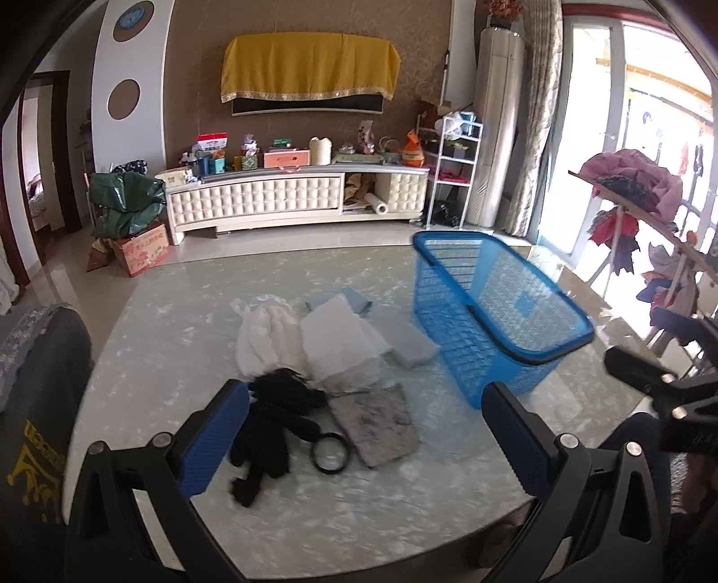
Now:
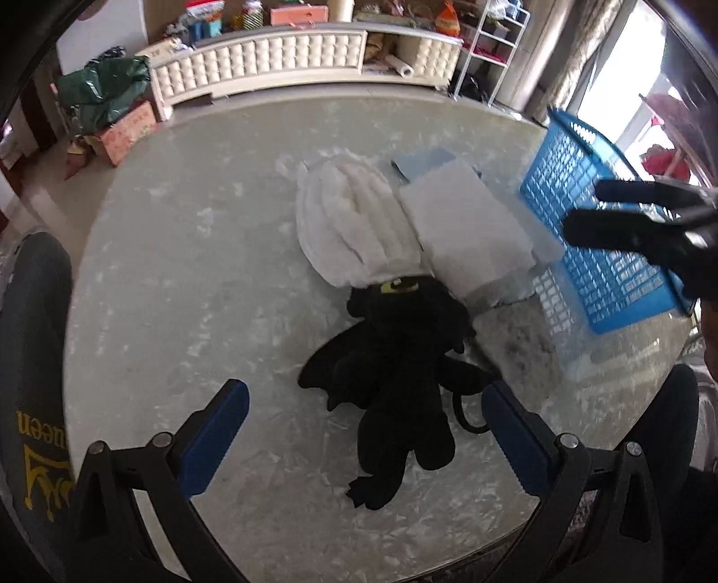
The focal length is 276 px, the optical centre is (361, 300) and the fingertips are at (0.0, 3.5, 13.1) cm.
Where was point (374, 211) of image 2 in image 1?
[279, 334]
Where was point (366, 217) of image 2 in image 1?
[272, 338]
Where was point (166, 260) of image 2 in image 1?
[162, 353]
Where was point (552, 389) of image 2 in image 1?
[407, 452]
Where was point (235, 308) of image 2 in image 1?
[195, 385]
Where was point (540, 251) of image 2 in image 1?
[406, 352]
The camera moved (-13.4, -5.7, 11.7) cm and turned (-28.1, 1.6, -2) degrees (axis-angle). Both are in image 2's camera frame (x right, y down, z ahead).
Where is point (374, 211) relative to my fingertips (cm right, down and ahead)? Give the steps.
Same point in image 1: (279, 334)
Lens distortion: small
With the camera's turn undone = (279, 334) rotated by (28.1, -1.6, 2) degrees = (266, 190)
Shift in x = 266 − 374 = -108 px
Pixels from centre = 266 − 361 = -95 px
Depth = (focal length × move right − pixels from centre × move ahead) / shift = (276 × (-13.4) − (-95) × 11.7) / (-108) = (-3698.4 − (-1111.5)) / (-108) = -2586.9 / (-108) = 24.0 cm
Right of the camera ≈ 1.1 cm
Down from the camera ≈ -8.1 cm
From the fingertips = (right, down, depth) − fingertips = (1.1, -8.1, 24.0) − (0.0, 3.5, 13.1) = (1.1, -11.6, 10.9) cm
Between the fingers? no
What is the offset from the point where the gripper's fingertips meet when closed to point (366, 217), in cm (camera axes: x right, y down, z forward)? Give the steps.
Same point in image 1: (272, 338)
Lens distortion: small
With the camera's turn undone = (272, 338) rotated by (28.1, -1.6, 2) degrees = (259, 194)
Shift in x = 259 − 366 = -107 px
Pixels from centre = 259 − 361 = -102 px
Depth = (focal length × move right − pixels from centre × move ahead) / shift = (276 × (-13.4) − (-102) × 11.7) / (-107) = (-3698.4 − (-1193.4)) / (-107) = -2505 / (-107) = 23.4 cm
Right of the camera ≈ 0.4 cm
Down from the camera ≈ -7.3 cm
From the fingertips = (right, down, depth) − fingertips = (0.4, -7.3, 23.4) − (0.0, 3.5, 13.1) = (0.4, -10.8, 10.3) cm
Between the fingers? no
